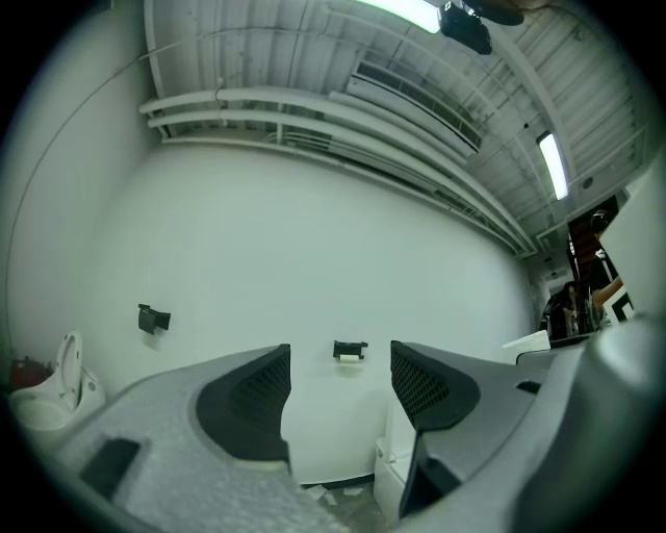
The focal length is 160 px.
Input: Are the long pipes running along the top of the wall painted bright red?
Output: No, they're white.
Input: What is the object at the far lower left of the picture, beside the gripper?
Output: It is a white toilet with its lid up.
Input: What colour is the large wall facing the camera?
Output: The wall is white, with a slight greenish tint.
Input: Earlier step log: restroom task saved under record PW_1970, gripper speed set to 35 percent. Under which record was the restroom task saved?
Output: PW_1970
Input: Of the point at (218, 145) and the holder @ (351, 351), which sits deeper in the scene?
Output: the point at (218, 145)
